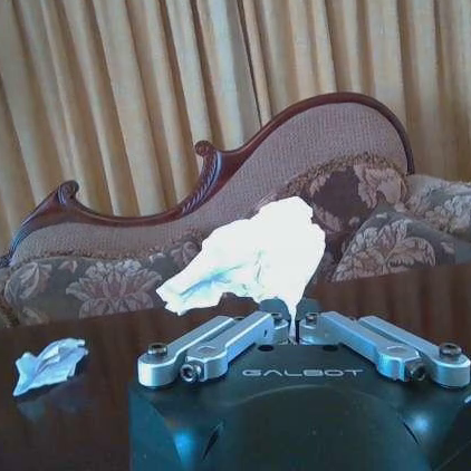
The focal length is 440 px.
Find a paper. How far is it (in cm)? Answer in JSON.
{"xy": [49, 367], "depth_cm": 43.7}
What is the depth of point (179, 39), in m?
2.108
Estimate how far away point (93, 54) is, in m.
2.130
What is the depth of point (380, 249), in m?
1.095
